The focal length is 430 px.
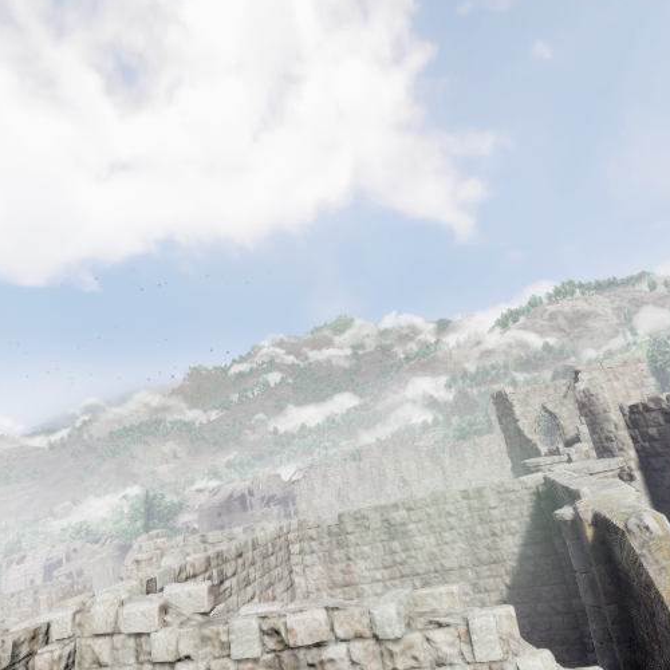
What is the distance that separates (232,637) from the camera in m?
5.73

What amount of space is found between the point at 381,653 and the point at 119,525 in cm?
7452

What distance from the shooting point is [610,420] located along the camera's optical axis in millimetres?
14195

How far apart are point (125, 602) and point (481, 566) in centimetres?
1089

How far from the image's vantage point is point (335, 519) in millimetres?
15007

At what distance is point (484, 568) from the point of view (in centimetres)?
1330

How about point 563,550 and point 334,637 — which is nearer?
point 334,637

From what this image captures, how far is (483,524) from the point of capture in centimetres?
1355

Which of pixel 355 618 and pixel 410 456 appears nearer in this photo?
pixel 355 618

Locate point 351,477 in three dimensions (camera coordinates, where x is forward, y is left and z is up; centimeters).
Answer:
(5433, -232, -1869)

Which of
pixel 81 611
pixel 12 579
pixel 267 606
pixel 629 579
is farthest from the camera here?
pixel 12 579

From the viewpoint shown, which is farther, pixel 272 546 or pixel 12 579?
pixel 12 579

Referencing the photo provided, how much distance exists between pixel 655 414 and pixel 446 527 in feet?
25.1

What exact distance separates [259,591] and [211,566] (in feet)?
8.72

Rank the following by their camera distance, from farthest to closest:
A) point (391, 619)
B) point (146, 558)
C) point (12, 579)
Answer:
point (12, 579), point (146, 558), point (391, 619)

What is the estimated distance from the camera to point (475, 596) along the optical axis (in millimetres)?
13215

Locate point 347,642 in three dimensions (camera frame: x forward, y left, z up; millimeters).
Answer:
(5390, -180, -4015)

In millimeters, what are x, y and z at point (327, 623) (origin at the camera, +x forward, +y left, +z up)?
(5493, 81, -3826)

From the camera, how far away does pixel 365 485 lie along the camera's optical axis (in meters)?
53.1

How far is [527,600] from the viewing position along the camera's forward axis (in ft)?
41.8

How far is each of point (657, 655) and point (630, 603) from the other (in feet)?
2.80

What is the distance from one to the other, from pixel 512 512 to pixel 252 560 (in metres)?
8.28

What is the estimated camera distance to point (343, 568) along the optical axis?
1453 cm
